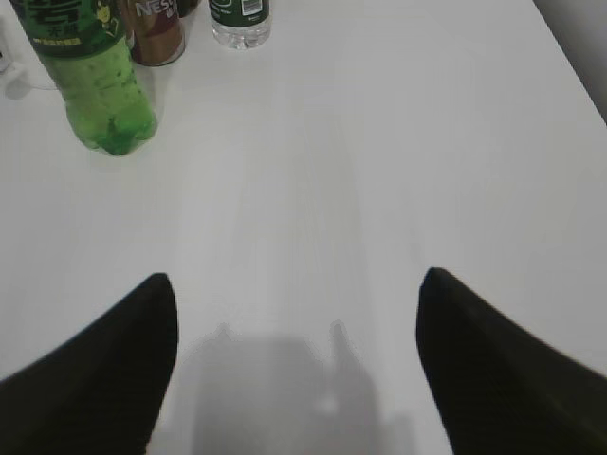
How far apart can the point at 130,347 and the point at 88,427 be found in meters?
0.019

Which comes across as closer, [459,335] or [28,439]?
[28,439]

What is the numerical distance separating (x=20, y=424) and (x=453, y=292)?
8.3cm

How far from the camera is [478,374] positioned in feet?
0.288

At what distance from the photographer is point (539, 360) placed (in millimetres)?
78

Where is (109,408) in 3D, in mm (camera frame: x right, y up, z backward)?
(-34, -34, -81)

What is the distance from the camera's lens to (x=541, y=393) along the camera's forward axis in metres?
0.068

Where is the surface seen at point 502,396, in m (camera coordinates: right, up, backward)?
(0.033, -0.031, -0.078)

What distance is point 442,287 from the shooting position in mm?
107

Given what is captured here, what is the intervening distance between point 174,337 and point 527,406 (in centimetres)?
8.0

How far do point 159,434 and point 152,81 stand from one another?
283 mm

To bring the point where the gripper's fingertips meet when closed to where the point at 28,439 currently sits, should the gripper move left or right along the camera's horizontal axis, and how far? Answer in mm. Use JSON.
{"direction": "left", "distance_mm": 33}

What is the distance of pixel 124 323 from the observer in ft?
0.299

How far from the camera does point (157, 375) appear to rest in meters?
0.105

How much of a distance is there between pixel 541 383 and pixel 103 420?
70 mm

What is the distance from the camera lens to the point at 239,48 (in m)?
0.437

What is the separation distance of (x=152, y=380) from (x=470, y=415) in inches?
2.62

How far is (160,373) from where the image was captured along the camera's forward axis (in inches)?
4.20

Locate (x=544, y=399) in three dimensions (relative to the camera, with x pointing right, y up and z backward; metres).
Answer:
(0.034, -0.027, -0.067)

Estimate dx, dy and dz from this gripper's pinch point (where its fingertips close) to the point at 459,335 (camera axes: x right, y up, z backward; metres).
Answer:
(0.033, 0.000, 0.025)

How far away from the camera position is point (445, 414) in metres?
0.105
